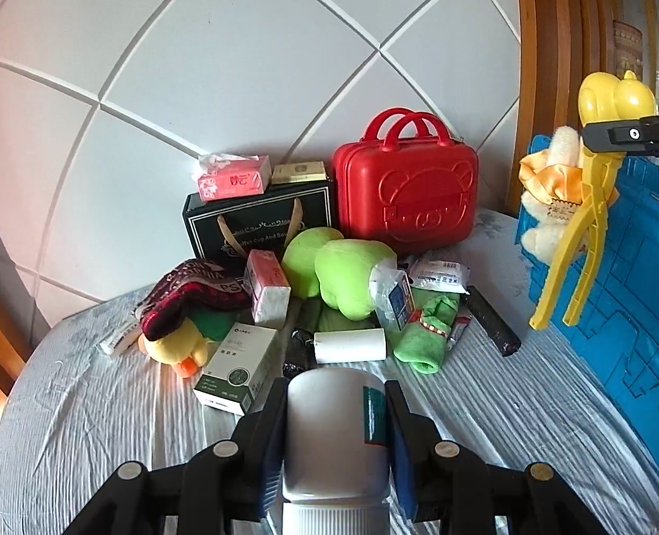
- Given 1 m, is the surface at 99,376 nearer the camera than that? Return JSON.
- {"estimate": true}
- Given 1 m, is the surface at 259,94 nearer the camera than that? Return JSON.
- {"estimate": true}
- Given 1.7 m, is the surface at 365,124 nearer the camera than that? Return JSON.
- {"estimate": true}
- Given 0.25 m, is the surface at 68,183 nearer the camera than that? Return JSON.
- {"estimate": false}
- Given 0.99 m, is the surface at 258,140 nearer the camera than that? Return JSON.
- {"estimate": true}
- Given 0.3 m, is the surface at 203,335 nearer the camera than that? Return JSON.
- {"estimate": false}
